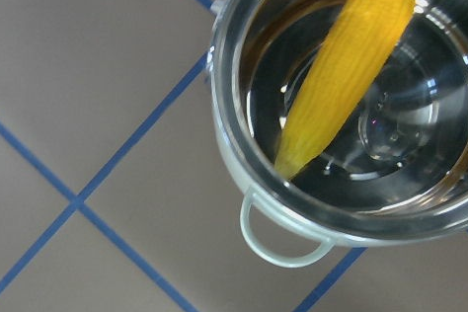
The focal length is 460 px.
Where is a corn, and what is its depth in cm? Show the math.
Pixel: (374, 17)
Edge pixels: (315, 60), (366, 90)
Size in pixels = √((366 - 315)² + (90 - 60)²) = 59 px
Physical size ≈ 4.6 cm
Depth = focal length × physical size / size in pixels = 460 × 4.6 / 59 = 35.9 cm
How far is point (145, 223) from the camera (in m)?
0.460
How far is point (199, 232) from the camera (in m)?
0.451
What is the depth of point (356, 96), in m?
0.353
